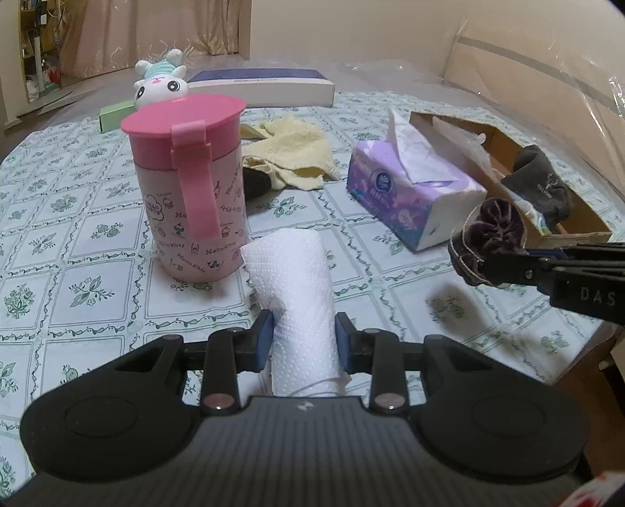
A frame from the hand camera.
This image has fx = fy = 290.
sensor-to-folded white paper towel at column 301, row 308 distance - 14.5 centimeters
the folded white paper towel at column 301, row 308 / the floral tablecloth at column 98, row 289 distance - 19.6 centimeters
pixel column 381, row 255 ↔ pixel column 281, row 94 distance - 48.5 centimeters
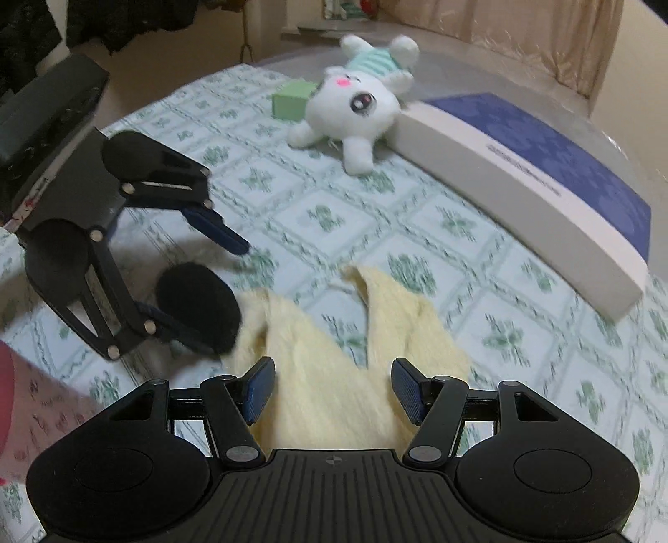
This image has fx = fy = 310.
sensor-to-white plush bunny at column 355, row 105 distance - 28.5 centimeters
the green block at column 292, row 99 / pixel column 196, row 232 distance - 24.8 centimeters
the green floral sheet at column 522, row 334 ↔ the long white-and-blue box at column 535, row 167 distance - 17.5 centimeters
